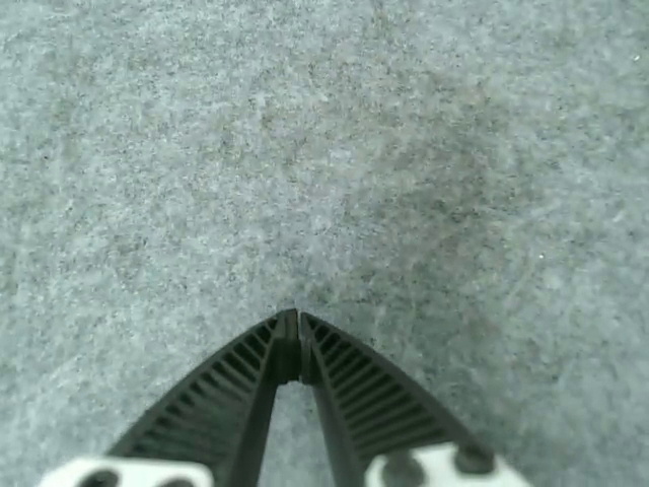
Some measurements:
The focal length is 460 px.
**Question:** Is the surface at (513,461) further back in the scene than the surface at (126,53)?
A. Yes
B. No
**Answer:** B.

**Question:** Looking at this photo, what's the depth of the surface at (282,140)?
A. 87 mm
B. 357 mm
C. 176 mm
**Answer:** C.

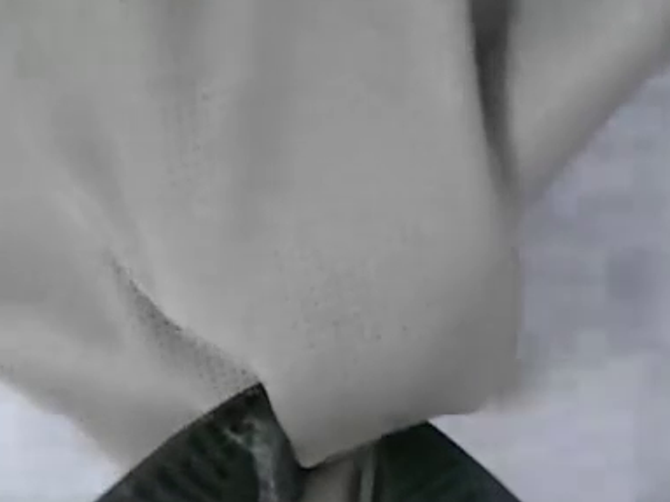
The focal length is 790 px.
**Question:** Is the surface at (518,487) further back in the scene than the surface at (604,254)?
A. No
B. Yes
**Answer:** B.

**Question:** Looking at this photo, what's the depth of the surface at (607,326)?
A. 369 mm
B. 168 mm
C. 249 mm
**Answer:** B.

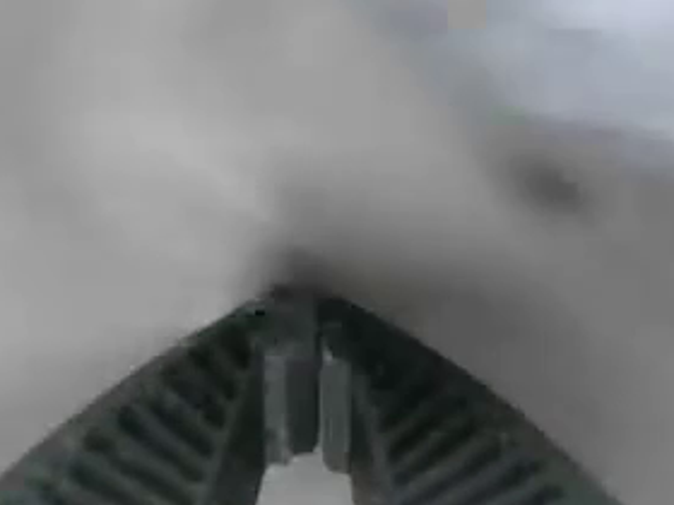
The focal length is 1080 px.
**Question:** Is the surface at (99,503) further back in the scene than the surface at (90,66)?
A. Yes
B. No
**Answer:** B.

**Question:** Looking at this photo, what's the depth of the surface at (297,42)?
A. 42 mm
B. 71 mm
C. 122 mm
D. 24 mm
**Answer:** C.

